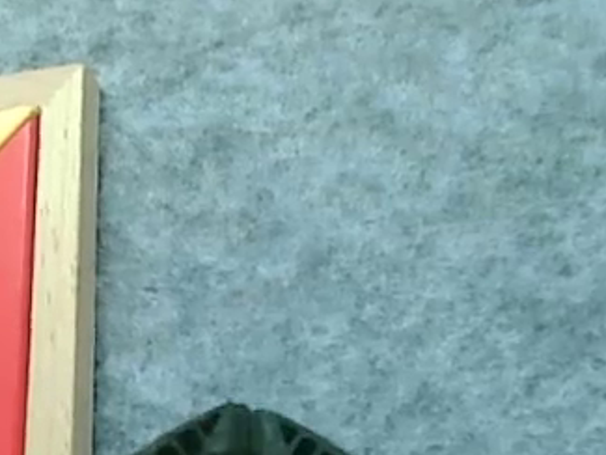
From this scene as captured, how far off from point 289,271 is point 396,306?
2.2 centimetres

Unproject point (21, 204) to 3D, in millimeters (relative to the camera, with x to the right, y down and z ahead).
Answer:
(-57, -5, 171)

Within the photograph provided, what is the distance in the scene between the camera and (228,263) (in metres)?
0.168

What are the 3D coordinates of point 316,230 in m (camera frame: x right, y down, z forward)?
(0.003, 0.001, 0.167)

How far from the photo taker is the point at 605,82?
0.166 metres

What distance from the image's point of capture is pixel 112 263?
0.173 m

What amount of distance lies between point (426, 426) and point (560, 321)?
1.22 inches

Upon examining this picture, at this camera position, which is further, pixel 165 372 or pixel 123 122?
pixel 123 122

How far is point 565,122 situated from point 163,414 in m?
0.096

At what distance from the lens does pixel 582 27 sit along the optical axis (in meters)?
0.171

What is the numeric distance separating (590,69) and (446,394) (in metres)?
0.070

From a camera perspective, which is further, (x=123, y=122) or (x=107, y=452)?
(x=123, y=122)

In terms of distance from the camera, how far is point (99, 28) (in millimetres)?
194

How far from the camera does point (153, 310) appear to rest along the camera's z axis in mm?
167

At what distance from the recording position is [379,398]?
0.502ft

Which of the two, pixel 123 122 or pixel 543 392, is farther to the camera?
pixel 123 122

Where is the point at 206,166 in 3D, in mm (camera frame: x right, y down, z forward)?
(-20, -13, 177)

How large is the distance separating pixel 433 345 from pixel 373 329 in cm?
1.2

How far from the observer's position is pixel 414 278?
160 mm

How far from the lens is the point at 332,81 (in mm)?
178
